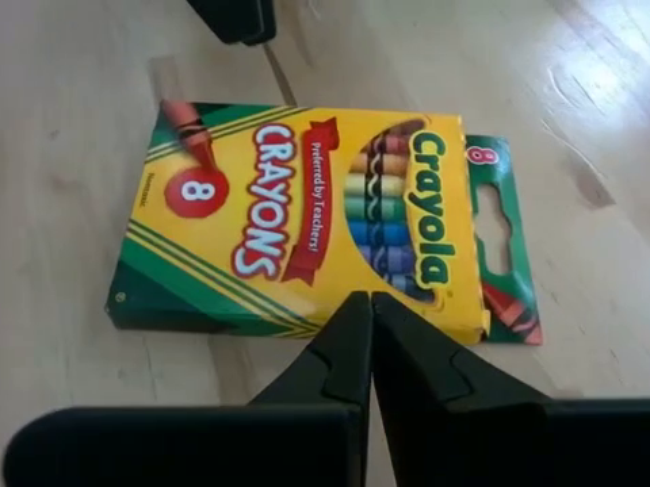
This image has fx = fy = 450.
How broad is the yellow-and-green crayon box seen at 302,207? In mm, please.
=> The yellow-and-green crayon box seen at 302,207: about 94 millimeters.
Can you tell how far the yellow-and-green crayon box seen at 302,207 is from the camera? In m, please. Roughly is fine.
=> About 0.12 meters.
